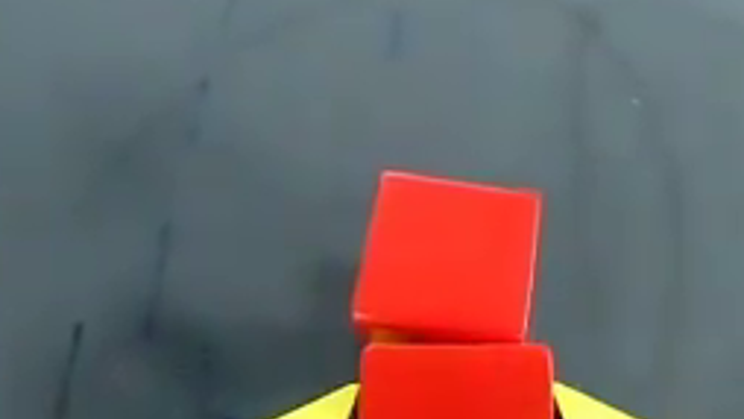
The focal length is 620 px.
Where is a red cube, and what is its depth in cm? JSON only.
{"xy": [446, 265], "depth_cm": 11.1}
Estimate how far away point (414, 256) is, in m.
0.112
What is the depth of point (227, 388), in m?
0.204
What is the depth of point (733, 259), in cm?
24.1
